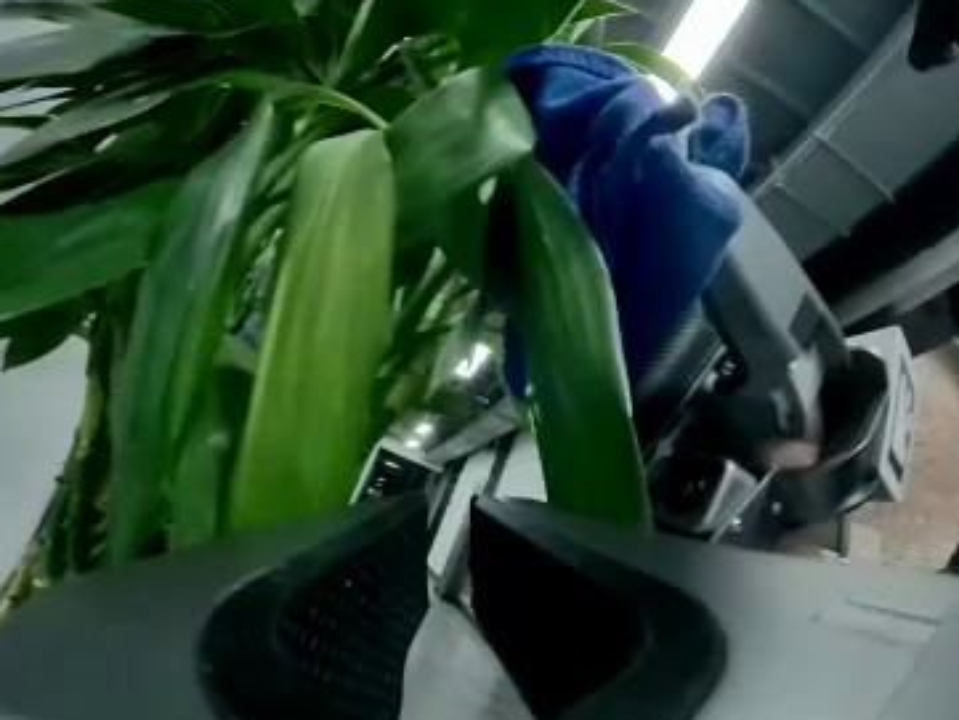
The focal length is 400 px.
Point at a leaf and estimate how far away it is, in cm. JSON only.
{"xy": [325, 336], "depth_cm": 10.9}
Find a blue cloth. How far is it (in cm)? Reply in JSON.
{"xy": [649, 171], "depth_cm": 9.4}
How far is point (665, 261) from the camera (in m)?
0.099
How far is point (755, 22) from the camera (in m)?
1.326
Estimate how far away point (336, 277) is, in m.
0.113
